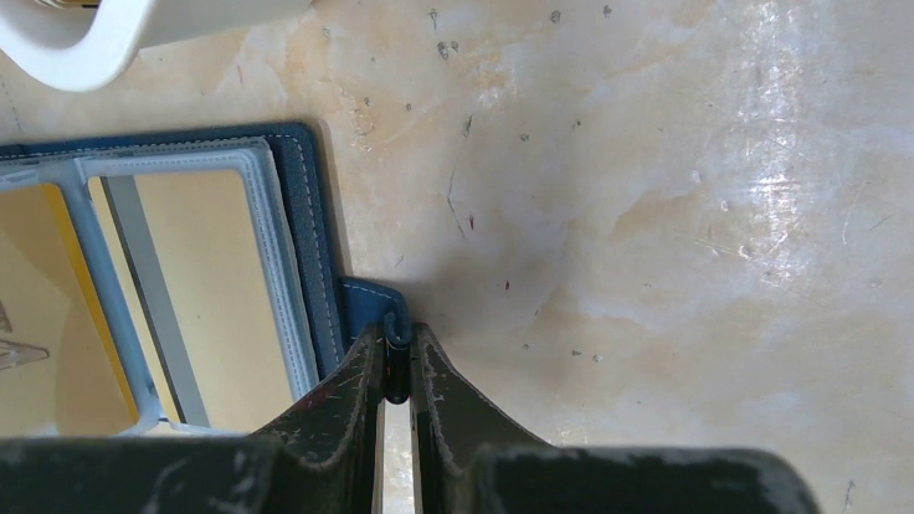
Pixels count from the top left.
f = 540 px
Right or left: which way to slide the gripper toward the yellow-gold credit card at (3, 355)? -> With respect to the fingers, the yellow-gold credit card at (3, 355) is located on the left.
